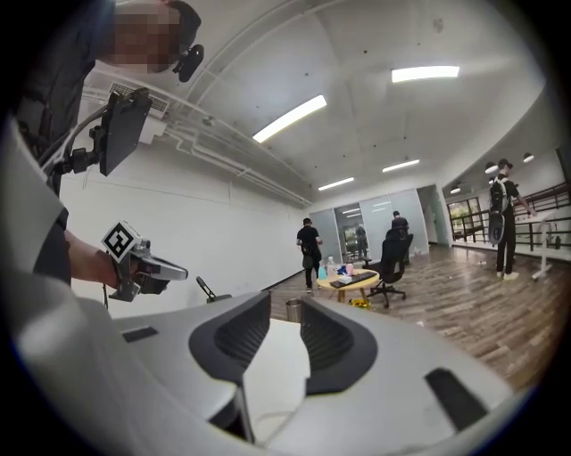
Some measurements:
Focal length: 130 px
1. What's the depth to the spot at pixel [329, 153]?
~3.95 metres
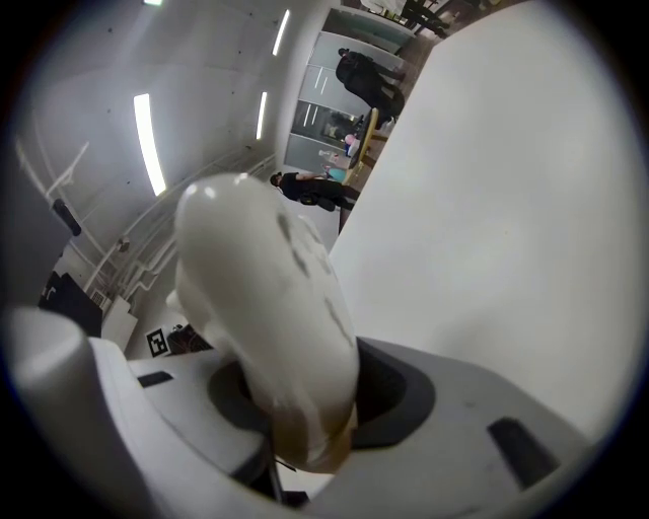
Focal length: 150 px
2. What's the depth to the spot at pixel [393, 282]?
~0.17 metres
